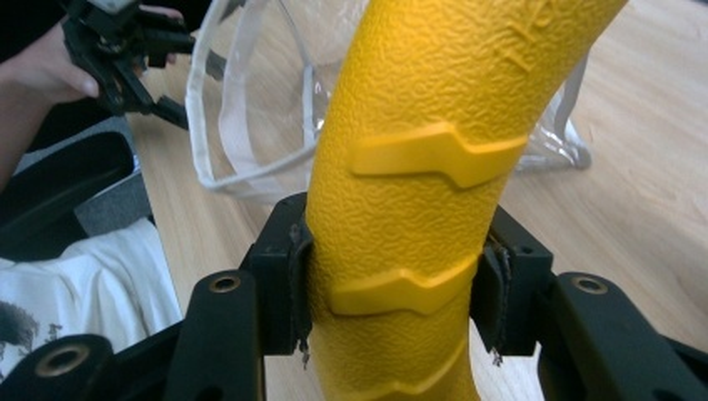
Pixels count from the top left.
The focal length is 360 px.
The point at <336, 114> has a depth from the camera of 7 cm.
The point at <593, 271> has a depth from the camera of 26 cm.
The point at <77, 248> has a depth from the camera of 43 cm.
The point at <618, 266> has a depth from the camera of 26 cm.
